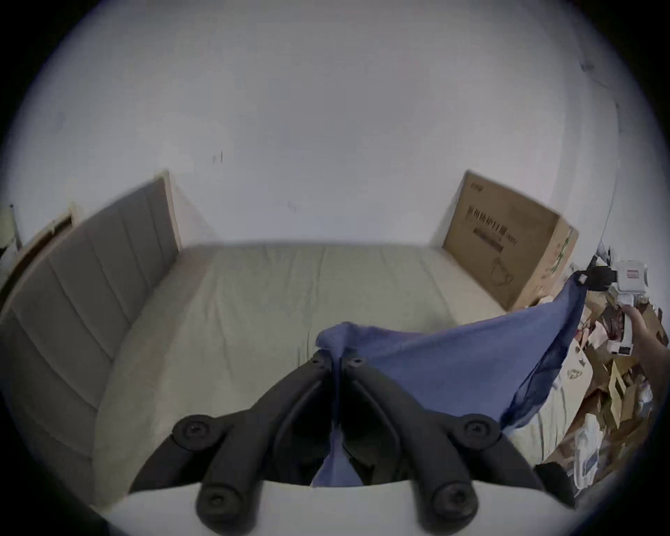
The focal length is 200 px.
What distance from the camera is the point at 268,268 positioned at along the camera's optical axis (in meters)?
0.730

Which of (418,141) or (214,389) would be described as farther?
(418,141)

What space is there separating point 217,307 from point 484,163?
59.10 inches

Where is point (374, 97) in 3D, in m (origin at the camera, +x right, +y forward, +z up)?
(0.165, 0.620, 0.722)

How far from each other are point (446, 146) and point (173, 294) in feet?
4.458

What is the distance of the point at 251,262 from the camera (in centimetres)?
74.7

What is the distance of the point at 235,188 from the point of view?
75.3 centimetres

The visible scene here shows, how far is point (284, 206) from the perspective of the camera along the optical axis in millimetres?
847

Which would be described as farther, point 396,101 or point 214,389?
point 396,101

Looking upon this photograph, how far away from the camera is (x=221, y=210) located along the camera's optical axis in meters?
0.790

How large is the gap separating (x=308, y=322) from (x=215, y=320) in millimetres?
274

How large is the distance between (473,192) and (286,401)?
3.946 feet

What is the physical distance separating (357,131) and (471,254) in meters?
0.840

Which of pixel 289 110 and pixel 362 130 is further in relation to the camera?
pixel 362 130

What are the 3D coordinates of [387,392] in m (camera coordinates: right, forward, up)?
(0.021, 0.068, -0.050)

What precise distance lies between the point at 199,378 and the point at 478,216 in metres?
1.294

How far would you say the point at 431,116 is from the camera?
2.247ft

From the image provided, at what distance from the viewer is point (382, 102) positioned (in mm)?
636

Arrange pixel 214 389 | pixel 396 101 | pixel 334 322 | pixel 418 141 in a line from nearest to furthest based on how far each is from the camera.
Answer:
1. pixel 214 389
2. pixel 334 322
3. pixel 396 101
4. pixel 418 141

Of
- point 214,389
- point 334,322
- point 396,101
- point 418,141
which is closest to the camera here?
point 214,389

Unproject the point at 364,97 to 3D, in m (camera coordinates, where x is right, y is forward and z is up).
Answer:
(0.122, 0.616, 0.714)

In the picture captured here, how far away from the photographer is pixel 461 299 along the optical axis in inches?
28.06

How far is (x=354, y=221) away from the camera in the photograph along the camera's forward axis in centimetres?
95.6
